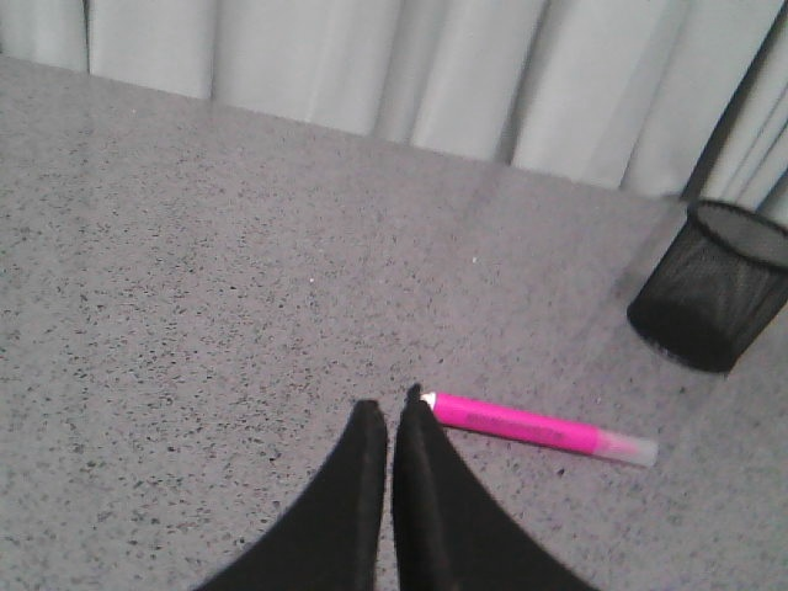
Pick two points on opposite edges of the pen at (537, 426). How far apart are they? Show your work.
Real size ~ 1.6 cm
Edges: (534, 444), (540, 415)
Apparent size = sqrt((540 - 534)**2 + (444 - 415)**2) = 30 px
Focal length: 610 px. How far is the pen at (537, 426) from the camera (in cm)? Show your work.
Depth = focal length * real size / apparent size = 610 * 1.6 / 30 = 32.5 cm
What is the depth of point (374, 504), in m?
0.077
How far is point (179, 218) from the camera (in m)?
0.410
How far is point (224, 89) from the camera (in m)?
0.591
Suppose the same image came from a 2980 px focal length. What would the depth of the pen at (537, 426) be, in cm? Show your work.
Depth = focal length * real size / apparent size = 2980 * 1.6 / 30 = 158.9 cm
